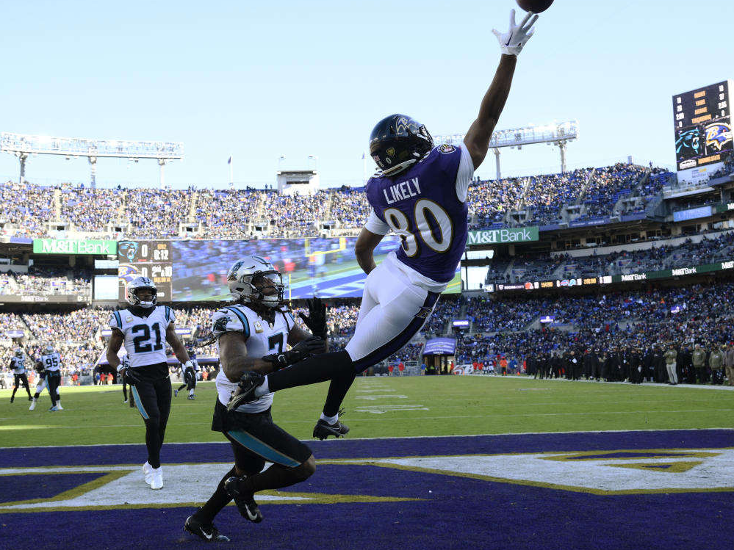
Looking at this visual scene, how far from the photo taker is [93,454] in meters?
9.62

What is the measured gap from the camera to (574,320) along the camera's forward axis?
5417 cm

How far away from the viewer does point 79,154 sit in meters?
73.3

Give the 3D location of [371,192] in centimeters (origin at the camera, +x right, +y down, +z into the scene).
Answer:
(3, -60, 510)

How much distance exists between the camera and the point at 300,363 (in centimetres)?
454

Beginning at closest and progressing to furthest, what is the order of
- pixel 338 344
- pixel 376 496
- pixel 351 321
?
pixel 376 496, pixel 338 344, pixel 351 321

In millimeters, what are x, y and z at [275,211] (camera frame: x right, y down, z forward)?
(-8727, -6068, 67562)

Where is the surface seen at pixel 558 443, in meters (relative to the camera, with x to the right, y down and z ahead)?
(2.51, 2.22, 9.26)

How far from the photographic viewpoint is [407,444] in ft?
31.9

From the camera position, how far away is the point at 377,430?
1185 centimetres

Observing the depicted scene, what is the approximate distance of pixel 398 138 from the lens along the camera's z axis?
4.81 metres

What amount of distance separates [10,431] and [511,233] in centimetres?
5184

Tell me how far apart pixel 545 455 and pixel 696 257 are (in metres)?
47.7

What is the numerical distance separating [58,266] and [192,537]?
212 ft

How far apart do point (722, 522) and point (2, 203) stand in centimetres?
6853

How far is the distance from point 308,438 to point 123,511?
5.24m

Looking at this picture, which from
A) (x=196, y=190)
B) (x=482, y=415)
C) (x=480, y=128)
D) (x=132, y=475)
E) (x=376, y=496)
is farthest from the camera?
(x=196, y=190)

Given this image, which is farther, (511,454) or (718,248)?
(718,248)

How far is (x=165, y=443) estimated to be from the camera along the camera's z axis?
1086 centimetres

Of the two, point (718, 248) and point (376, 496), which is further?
point (718, 248)

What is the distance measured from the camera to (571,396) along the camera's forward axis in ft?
67.5

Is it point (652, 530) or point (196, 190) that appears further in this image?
point (196, 190)

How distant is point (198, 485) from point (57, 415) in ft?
42.5
